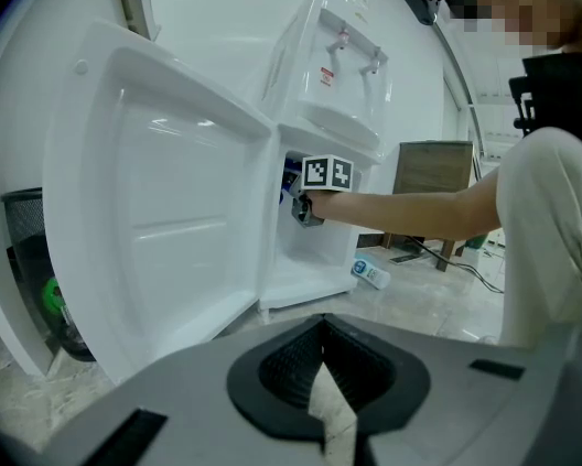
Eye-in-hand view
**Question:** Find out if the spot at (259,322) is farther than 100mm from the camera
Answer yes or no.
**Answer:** yes

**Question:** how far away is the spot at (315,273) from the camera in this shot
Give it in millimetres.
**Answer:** It's about 458mm away.

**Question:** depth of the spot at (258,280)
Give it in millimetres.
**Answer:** Looks like 332mm.

